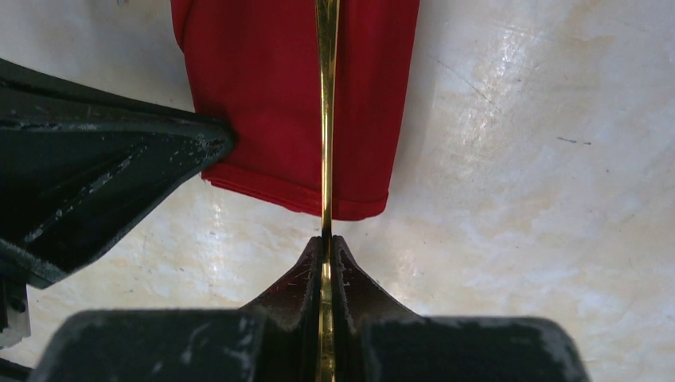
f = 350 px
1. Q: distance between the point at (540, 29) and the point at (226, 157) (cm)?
12.9
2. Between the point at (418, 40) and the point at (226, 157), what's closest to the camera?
point at (418, 40)
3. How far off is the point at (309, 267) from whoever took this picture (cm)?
10.3
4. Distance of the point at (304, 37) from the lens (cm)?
12.2
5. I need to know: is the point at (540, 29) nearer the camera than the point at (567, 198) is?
Yes
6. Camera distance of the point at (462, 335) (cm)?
3.2
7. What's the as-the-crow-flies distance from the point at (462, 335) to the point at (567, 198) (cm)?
14.3
